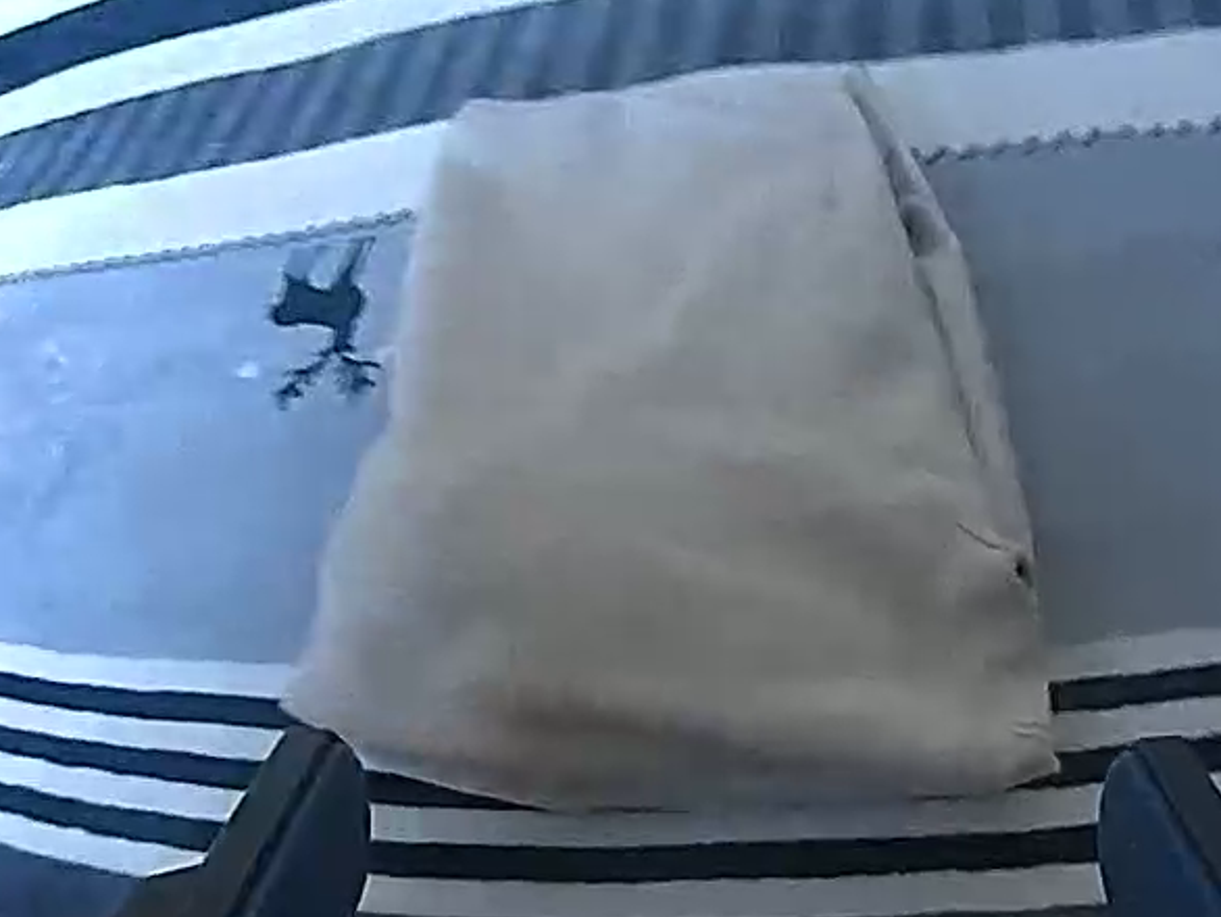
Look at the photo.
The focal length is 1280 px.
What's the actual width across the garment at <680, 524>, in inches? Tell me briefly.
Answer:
The real-world width of the garment at <680, 524> is close to 8.9in.
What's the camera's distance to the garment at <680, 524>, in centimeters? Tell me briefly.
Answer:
The garment at <680, 524> is at a depth of 41.4cm.
